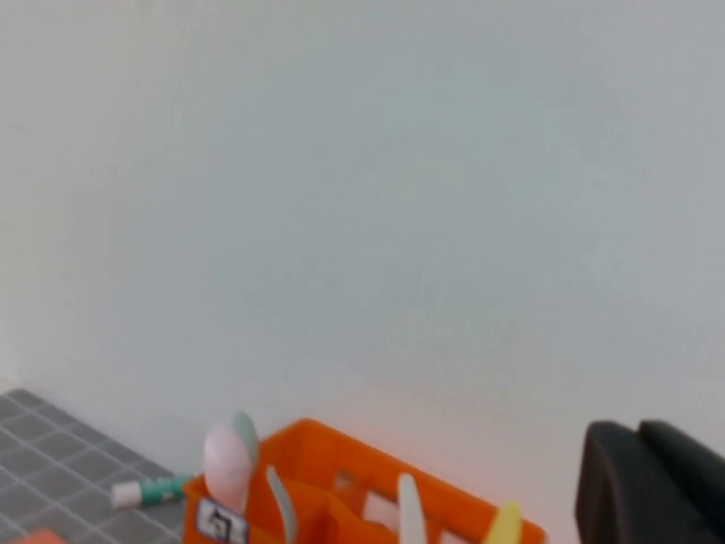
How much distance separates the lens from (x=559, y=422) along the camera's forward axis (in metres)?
0.449

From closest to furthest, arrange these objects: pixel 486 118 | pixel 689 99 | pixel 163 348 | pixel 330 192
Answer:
pixel 689 99 → pixel 486 118 → pixel 330 192 → pixel 163 348

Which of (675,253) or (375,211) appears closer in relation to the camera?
(675,253)

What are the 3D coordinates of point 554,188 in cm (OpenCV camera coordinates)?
(11.8, -6.0, 42.0)

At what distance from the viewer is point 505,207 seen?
0.438 m

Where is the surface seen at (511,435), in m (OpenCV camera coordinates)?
(0.103, 0.101, 0.468)

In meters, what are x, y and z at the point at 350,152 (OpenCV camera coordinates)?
(-0.007, -0.095, 0.486)

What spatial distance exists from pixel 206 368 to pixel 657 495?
540 mm

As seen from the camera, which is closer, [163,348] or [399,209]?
[399,209]

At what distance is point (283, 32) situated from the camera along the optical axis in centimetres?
49.5

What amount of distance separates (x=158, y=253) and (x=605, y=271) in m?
0.373

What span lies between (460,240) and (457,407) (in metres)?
0.119

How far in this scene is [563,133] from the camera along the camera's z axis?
1.349 feet

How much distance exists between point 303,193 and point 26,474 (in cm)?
33.8

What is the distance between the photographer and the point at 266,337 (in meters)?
0.559

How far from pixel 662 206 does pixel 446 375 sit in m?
0.179

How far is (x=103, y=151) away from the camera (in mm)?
606

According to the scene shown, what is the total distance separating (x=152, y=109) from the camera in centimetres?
57.1

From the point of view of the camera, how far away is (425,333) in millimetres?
486

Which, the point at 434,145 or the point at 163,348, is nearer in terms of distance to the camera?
the point at 434,145

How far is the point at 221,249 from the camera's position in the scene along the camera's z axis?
564 mm

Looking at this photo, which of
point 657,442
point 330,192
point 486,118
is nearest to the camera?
point 657,442

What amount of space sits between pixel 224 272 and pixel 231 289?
15 mm
